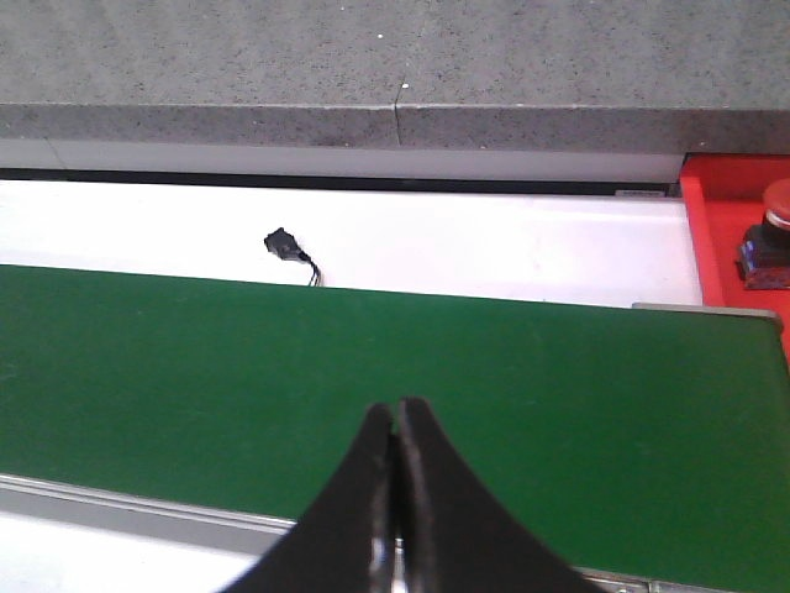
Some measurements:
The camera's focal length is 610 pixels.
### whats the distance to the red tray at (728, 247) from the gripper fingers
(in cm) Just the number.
43

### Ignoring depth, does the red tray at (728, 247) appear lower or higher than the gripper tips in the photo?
Higher.

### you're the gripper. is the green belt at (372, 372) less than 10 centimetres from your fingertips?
Nope.

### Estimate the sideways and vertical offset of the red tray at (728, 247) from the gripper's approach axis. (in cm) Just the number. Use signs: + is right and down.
25, 7

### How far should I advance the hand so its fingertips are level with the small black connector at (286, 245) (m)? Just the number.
0.39

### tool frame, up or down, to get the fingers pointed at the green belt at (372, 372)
down

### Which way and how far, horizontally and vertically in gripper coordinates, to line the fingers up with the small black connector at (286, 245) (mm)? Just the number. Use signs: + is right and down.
-94, 79

